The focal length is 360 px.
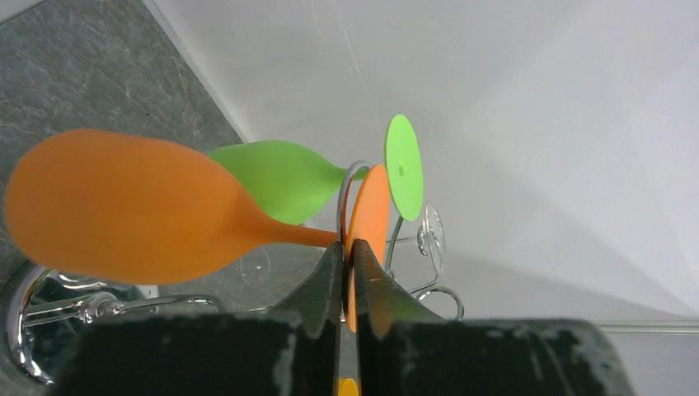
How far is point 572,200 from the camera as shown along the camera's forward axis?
2.239 ft

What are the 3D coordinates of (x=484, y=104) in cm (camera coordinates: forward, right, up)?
(55.7, 20.2, 14.9)

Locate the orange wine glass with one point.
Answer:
(124,210)

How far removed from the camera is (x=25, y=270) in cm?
30.7

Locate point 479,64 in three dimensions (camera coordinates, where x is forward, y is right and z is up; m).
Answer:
(0.511, 0.179, 0.194)

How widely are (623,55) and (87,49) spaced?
2.181 feet

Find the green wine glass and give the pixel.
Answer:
(280, 177)

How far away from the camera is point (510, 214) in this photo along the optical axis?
28.94 inches

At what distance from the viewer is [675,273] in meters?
0.80

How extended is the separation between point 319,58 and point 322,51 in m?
0.01

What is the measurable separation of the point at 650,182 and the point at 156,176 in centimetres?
77.4

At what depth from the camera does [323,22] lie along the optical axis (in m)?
0.49

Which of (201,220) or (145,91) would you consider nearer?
(201,220)

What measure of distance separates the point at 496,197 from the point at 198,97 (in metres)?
0.56

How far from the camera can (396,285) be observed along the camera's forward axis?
93 millimetres

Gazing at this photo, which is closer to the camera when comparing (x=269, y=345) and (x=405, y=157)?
(x=269, y=345)

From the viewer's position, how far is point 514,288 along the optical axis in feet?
3.08

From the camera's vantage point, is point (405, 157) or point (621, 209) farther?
point (621, 209)

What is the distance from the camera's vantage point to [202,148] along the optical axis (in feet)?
1.76
